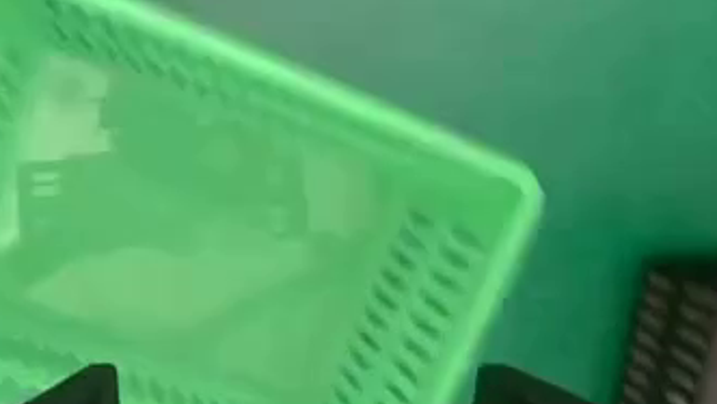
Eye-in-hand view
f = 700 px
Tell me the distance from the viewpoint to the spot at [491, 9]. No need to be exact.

Relative to the camera, the spot at [491, 9] sits at a depth of 10 in.

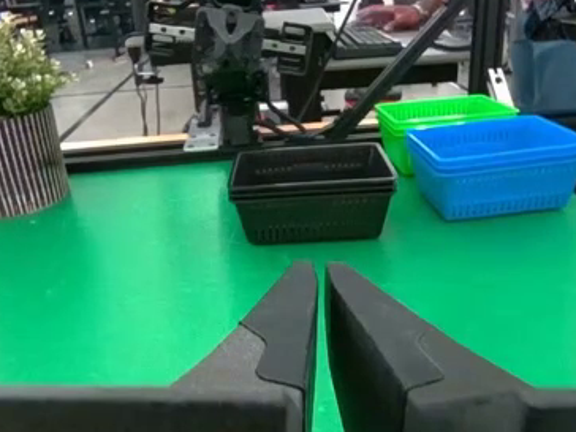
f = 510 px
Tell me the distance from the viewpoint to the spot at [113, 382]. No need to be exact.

Relative to the camera, the spot at [113, 382] sits at a depth of 13 in.

